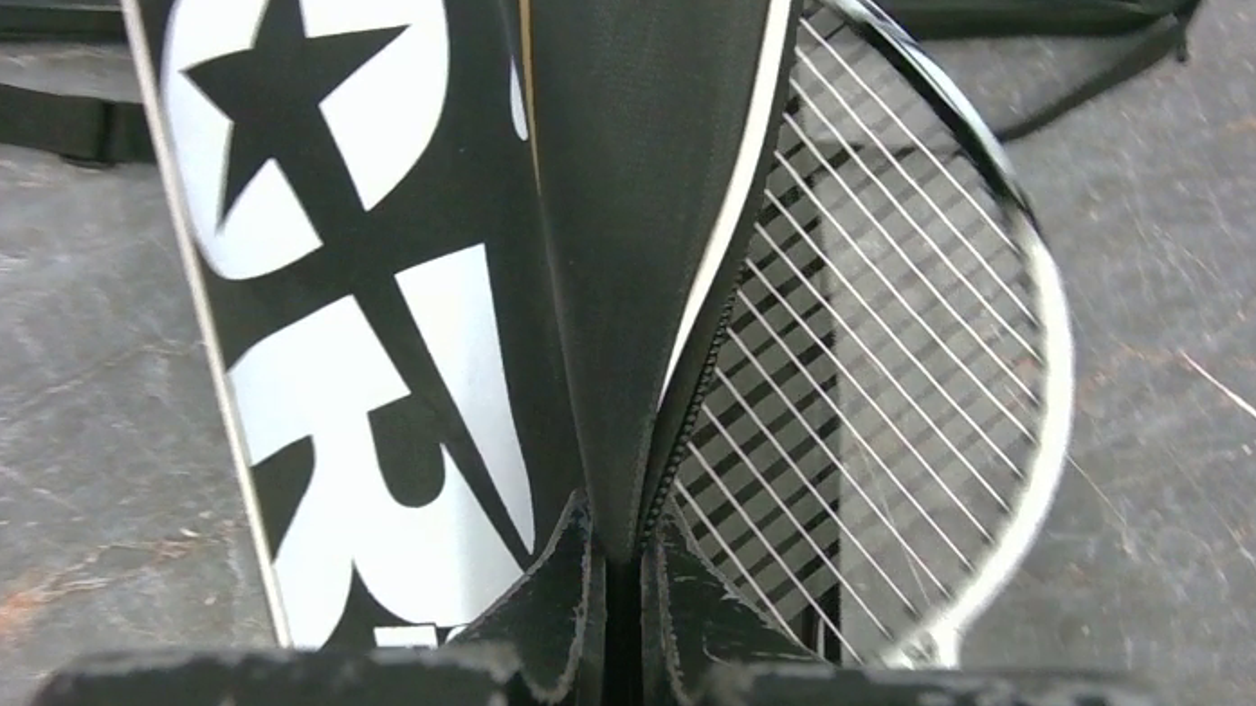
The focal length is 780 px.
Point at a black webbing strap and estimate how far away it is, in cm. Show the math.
Pixel: (89, 130)
Opposite edges: (3, 143), (12, 86)
Span in pixels = sqrt((12 - 3)^2 + (143 - 86)^2) = 58 px
Actual span: about 1.8 cm
Distance from the camera = focal length * actual span / span in pixels = 780 * 1.8 / 58 = 24.2 cm
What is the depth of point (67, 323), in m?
0.244
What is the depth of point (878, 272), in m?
0.307
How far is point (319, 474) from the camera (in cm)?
18.7
